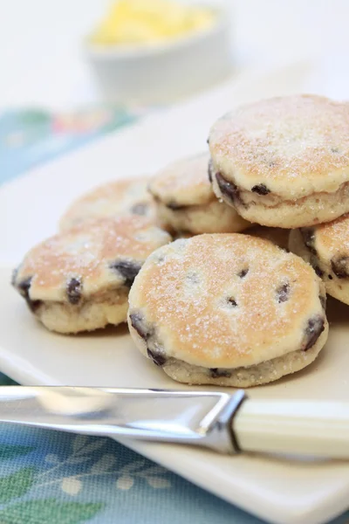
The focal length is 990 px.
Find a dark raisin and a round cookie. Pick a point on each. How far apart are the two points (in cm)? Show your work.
Dark raisin: at (313, 331), depth ≈ 31.6 cm
Round cookie: at (228, 311), depth ≈ 32.0 cm
Gap in the image plane ≈ 2.8 cm
Depth gap = 32.0 − 31.6 = 0.4 cm
Straight-line distance = √(gap in the image plane² + depth gap²) = √(2.8² + 0.4²) = 2.8 cm
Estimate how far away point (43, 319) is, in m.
0.363
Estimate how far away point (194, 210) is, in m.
0.372
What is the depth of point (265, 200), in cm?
33.7
